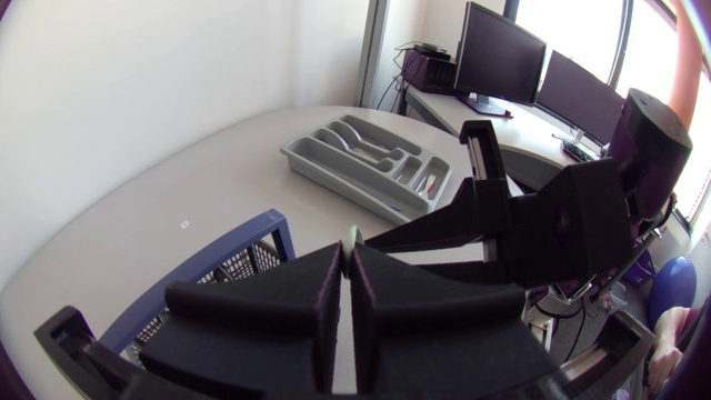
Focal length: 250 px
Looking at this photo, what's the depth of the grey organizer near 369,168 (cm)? 55.1
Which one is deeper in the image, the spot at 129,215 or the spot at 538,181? spot at 538,181
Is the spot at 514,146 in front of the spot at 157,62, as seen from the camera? no
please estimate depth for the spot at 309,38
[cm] 86.8
